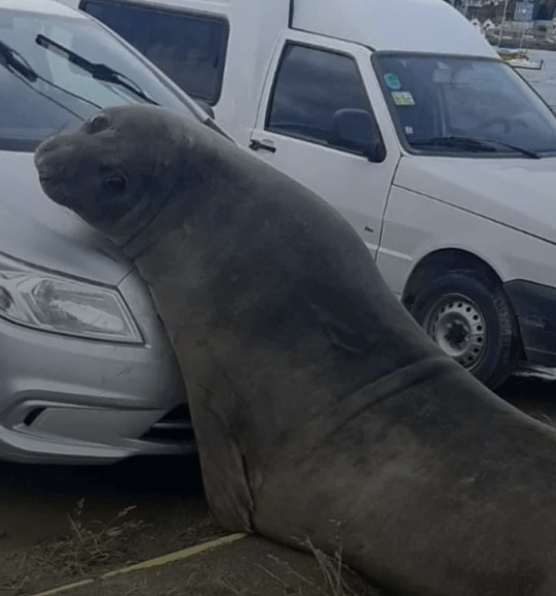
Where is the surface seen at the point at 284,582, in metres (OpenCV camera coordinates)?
(0.02, 0.95, 4.10)

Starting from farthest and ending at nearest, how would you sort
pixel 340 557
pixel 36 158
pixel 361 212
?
pixel 361 212
pixel 36 158
pixel 340 557

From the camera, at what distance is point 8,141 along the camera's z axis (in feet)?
17.8

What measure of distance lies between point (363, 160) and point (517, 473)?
13.4 ft

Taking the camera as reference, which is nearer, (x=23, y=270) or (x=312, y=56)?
(x=23, y=270)

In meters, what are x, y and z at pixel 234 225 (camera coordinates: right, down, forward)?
(-0.17, -0.29, 4.90)

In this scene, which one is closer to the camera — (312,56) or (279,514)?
(279,514)

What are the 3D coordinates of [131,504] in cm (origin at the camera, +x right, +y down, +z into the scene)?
(-61, 87, 515)

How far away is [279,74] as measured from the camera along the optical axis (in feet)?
28.1

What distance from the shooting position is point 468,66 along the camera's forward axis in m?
8.60

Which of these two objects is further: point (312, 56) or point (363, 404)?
point (312, 56)

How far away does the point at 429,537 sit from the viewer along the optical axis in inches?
157

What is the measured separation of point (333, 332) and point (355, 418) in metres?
0.39

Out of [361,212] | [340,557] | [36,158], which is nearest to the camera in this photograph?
[340,557]

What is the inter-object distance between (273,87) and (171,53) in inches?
41.1

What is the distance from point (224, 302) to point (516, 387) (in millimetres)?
3485

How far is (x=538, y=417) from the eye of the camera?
7.06 meters

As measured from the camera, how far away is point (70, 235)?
492cm

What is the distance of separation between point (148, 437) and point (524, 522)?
5.37 ft

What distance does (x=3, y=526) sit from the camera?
486 centimetres

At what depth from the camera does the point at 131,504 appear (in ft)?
16.9

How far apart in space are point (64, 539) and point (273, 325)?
115 cm

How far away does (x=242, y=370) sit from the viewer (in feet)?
15.1
